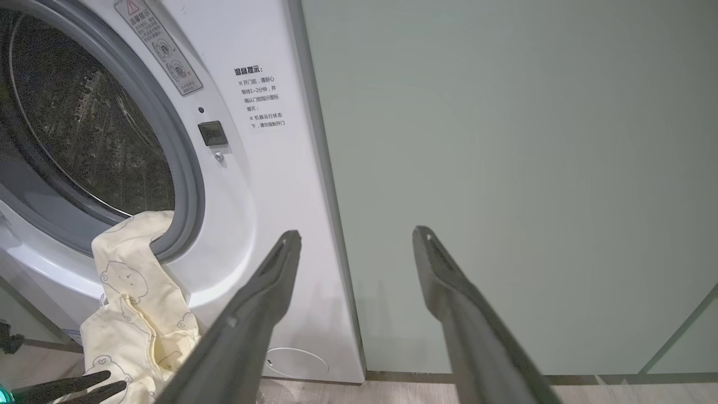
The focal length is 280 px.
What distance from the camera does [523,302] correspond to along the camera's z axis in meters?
0.32

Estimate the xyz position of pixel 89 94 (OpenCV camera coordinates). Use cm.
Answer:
(-44.0, -17.5, 43.4)

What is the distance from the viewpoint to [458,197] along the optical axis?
9.77 inches

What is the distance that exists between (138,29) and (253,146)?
0.13m

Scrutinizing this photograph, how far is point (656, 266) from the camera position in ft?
0.90

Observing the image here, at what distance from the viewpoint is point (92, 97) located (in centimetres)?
43.6

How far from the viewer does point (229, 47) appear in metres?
0.20

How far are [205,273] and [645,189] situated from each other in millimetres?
497

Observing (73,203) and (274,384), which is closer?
(73,203)

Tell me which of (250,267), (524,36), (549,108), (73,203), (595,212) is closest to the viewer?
(524,36)

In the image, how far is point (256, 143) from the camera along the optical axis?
238mm

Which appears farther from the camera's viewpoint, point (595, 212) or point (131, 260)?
point (131, 260)

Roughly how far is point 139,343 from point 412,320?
401 mm

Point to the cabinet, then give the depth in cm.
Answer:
(504, 169), 22.9 cm

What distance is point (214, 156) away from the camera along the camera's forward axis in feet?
0.89

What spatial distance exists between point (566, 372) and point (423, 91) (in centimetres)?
48.7

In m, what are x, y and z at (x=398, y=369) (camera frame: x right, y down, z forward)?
(0.068, 0.270, 0.434)

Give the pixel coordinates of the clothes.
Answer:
(140, 270)

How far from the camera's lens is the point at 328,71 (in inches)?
7.88
